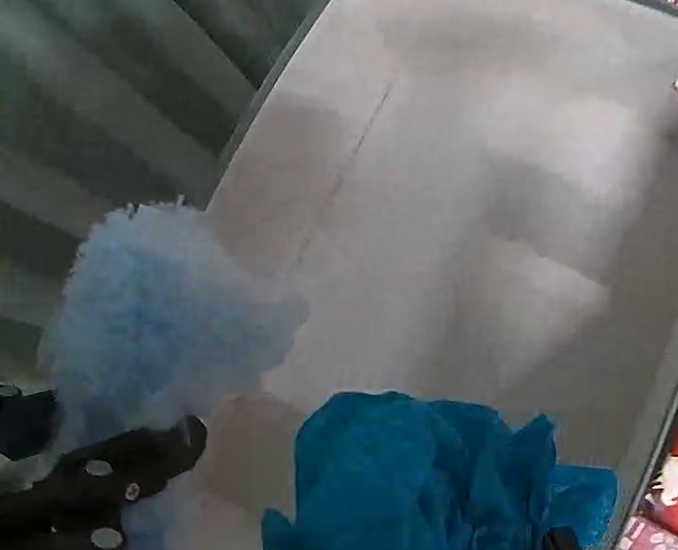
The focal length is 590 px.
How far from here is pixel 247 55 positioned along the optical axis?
0.812 meters

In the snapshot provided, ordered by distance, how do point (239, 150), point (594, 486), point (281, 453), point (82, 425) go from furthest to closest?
point (281, 453), point (239, 150), point (82, 425), point (594, 486)

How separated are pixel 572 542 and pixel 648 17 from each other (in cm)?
22.8

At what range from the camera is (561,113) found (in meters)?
0.311

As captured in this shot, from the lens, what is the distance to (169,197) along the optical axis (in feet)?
2.647

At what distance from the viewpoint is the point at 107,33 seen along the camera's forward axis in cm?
60.5

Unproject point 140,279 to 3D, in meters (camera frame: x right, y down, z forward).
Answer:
(-0.056, 0.000, 0.161)

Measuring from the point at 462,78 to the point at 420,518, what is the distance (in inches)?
11.97

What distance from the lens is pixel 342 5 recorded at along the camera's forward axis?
0.285 m

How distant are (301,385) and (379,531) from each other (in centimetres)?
24.2

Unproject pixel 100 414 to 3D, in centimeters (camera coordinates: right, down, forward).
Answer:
(-7.1, 3.8, 16.0)

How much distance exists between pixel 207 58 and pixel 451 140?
0.523 metres

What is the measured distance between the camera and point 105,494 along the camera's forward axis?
127 mm

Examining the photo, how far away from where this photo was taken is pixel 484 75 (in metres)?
0.326

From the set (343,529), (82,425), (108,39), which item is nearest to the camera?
(343,529)

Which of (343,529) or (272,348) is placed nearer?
(343,529)

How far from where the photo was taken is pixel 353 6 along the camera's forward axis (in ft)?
0.960

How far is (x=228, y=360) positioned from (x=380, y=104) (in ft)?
0.785

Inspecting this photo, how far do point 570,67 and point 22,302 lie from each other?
0.652 meters

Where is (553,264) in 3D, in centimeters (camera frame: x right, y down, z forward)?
(10.8, -0.8, 28.7)

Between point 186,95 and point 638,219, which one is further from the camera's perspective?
point 186,95

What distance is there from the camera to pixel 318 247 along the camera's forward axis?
34.2 centimetres

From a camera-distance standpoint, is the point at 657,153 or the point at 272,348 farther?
the point at 657,153
